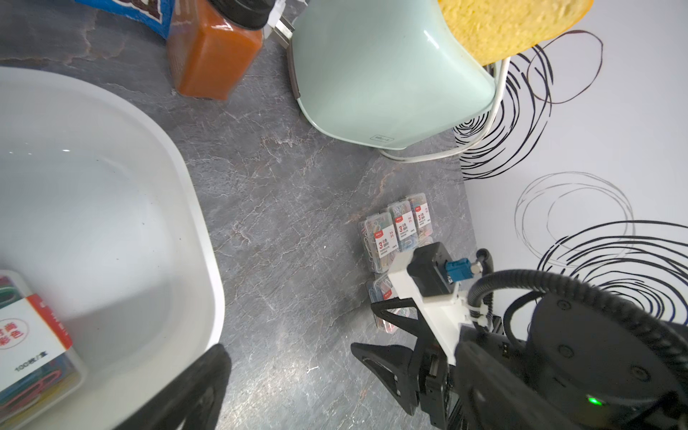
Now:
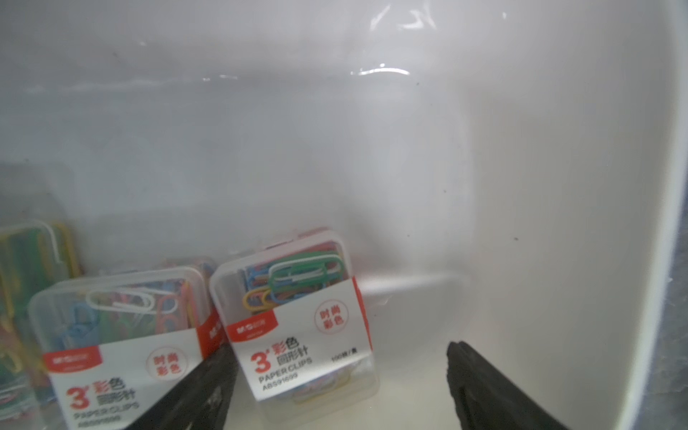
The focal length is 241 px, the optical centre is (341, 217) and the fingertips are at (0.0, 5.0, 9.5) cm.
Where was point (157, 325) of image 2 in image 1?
out of view
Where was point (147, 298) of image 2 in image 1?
out of view
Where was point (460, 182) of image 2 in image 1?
[149, 216]
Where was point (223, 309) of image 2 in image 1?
out of view
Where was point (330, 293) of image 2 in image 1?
[0, 315]
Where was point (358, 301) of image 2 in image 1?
[40, 313]
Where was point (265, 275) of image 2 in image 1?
out of view
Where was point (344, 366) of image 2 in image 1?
[34, 371]
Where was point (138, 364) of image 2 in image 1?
out of view
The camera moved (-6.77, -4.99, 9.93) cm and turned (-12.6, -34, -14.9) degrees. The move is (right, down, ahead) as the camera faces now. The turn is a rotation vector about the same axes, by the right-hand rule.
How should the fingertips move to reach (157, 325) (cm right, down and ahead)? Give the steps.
Match in image 1: out of view, so can't triangulate
Depth by eye ~ 8.5 cm
Right of the camera ~ -6.5 cm
Down from the camera ~ 3.6 cm
From the fingertips = (right, down, depth) - fingertips = (-6.5, 3.6, 8.5) - (0.0, 5.0, 9.5) = (-6.5, -1.4, -1.0) cm
If I closed now, would that point be between the fingertips? no
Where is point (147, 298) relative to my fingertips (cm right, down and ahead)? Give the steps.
Match in image 1: out of view, so can't triangulate
Depth by eye ~ 8.4 cm
Right of the camera ~ -6.8 cm
Down from the camera ~ 2.6 cm
From the fingertips = (right, down, depth) - fingertips = (-6.8, 2.6, 8.4) - (0.0, 5.0, 9.5) = (-6.8, -2.4, -1.1) cm
If I closed now, would that point be between the fingertips? no
